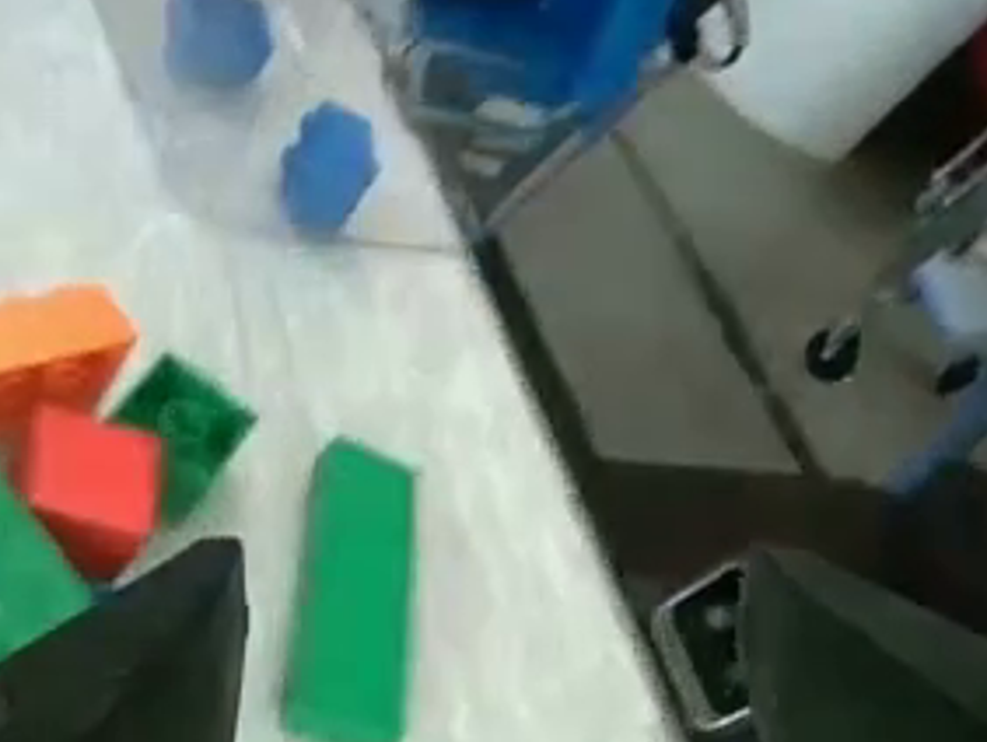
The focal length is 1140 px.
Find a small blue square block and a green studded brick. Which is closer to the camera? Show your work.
Small blue square block: at (330, 166), depth ≈ 39.0 cm
Green studded brick: at (173, 407), depth ≈ 30.3 cm
Compare the depths: 30.3 < 39.0
Closer to the camera: green studded brick
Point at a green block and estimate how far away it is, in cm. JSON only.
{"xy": [337, 708], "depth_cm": 28.4}
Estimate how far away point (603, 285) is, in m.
2.058
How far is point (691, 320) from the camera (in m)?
2.128
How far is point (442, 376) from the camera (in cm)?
40.8
